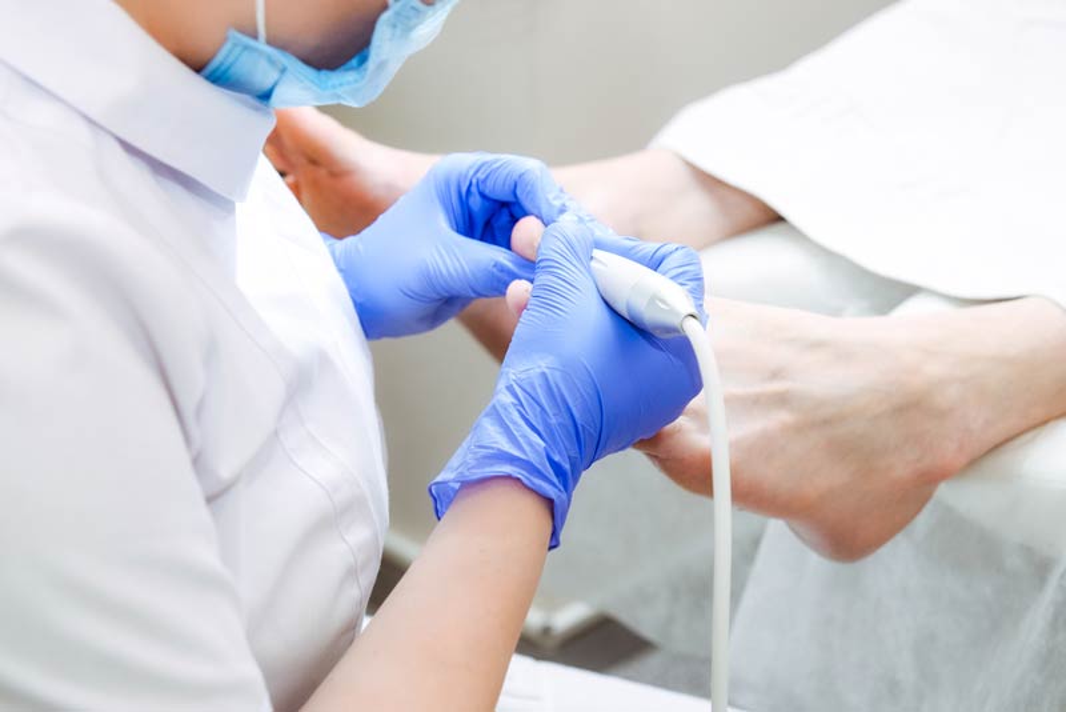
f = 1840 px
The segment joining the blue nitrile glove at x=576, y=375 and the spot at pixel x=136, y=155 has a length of 23.6 cm.
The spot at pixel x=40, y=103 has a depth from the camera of 76.4 cm.
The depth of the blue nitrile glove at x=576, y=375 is 89.7 cm.
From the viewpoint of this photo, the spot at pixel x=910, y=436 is 108.5 cm away.
